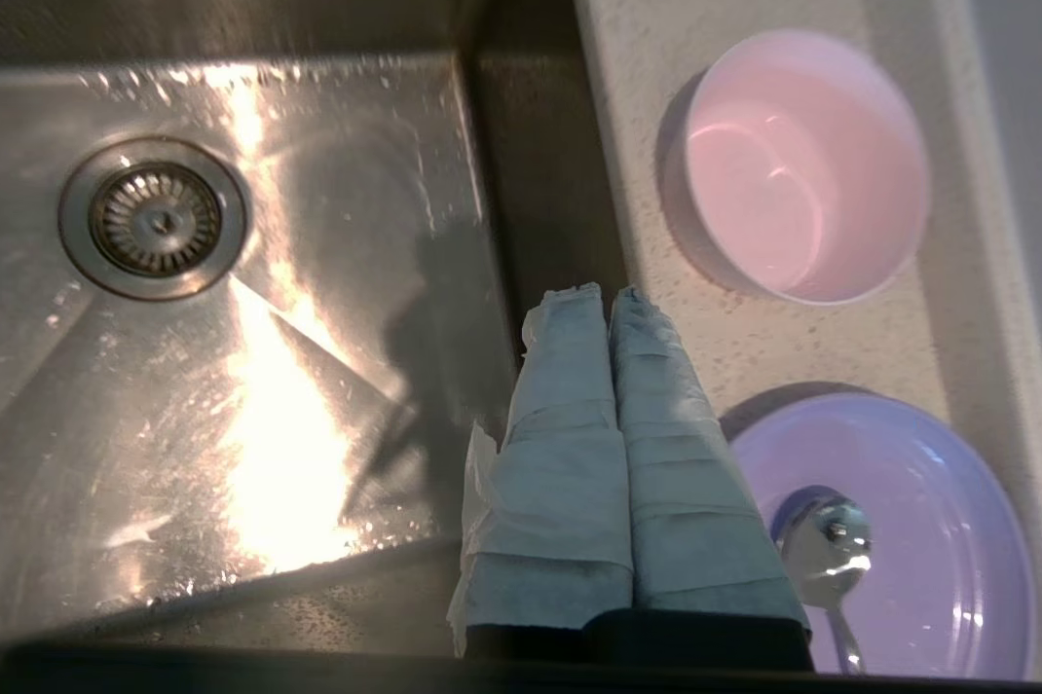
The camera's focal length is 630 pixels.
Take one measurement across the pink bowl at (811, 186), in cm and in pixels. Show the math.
True span ≈ 12.4 cm
Edges: (767, 32), (844, 302)
Apparent span = sqrt((844 - 767)^2 + (302 - 32)^2) = 281 px
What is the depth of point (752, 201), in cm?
30.7
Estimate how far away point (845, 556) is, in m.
0.28
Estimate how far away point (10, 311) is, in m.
0.42
